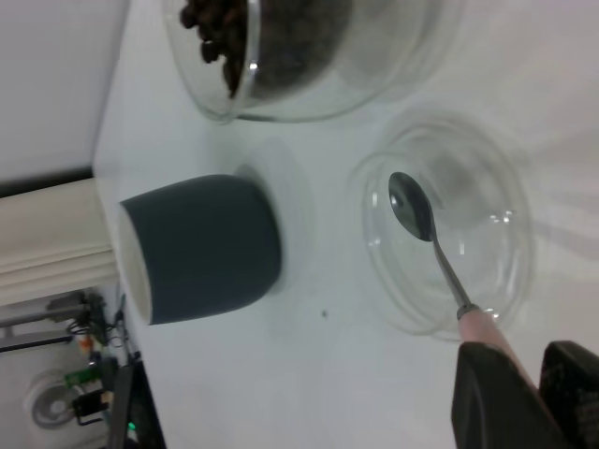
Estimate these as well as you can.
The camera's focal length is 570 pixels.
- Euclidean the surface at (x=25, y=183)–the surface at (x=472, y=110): 35 inches.
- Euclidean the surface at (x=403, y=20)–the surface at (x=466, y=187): 3 inches.
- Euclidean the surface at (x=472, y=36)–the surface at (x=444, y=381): 6 inches.
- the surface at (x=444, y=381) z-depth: 10 inches.
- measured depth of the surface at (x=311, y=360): 14 inches.
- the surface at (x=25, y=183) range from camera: 37 inches.
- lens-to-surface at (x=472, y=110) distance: 8 inches.
